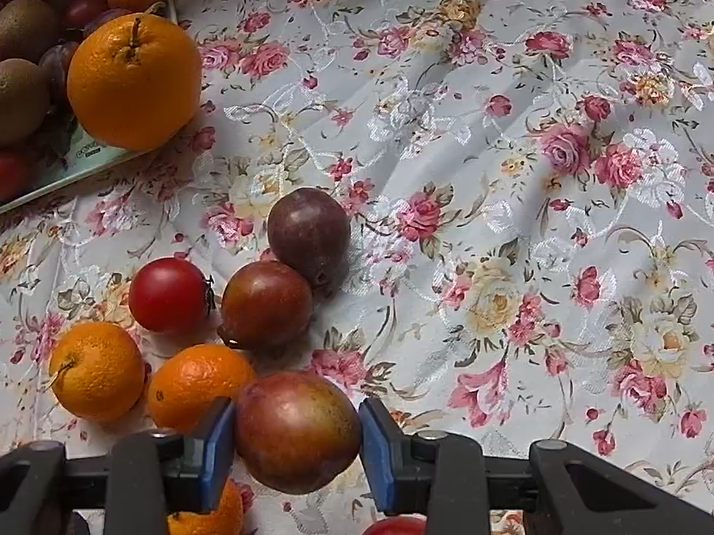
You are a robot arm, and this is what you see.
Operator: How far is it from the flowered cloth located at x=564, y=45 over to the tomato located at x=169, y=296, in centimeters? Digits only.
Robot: 24.2
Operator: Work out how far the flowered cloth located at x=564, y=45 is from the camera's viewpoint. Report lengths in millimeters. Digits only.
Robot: 256
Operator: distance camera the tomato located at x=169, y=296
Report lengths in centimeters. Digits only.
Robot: 21.7
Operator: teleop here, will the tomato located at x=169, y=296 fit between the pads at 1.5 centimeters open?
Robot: no
